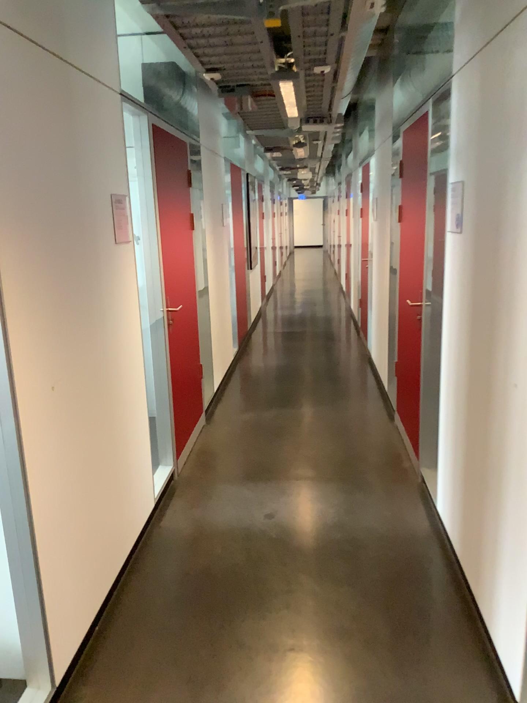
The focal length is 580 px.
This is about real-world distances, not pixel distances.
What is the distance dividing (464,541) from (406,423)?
170 centimetres

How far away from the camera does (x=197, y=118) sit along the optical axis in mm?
4629

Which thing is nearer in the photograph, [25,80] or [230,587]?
[25,80]

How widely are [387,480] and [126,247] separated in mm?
2047

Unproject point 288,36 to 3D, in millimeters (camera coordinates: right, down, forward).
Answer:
(112, -1334, 2525)

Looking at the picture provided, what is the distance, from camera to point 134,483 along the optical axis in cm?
287

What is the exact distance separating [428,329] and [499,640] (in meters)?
1.67

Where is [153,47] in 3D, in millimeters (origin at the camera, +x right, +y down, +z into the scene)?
(-837, -2287, 4488)

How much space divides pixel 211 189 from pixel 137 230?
1.91m

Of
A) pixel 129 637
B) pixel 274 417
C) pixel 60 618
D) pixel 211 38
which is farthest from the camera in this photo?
pixel 274 417

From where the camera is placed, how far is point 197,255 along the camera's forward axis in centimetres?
453

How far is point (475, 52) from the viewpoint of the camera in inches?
83.0

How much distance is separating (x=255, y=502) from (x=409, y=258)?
1.88m

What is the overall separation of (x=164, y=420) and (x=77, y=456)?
4.54ft

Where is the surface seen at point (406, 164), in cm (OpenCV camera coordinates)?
(92, -115, 374)

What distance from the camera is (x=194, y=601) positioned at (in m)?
2.49

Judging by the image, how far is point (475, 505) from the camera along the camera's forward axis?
2260mm

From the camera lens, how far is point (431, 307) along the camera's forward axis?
3.17 meters

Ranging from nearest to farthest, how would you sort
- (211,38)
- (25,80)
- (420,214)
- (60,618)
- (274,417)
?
(25,80) → (60,618) → (211,38) → (420,214) → (274,417)

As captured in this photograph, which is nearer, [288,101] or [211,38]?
[211,38]

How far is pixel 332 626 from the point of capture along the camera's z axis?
91.0 inches

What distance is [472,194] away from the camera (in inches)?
84.7

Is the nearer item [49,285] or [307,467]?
[49,285]
